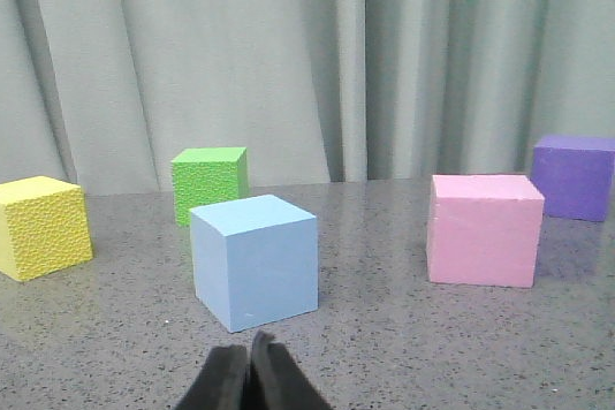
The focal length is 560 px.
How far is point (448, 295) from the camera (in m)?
0.360
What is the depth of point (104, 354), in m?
0.315
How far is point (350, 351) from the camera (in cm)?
30.3
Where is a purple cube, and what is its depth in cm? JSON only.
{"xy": [572, 172], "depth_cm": 47.3}
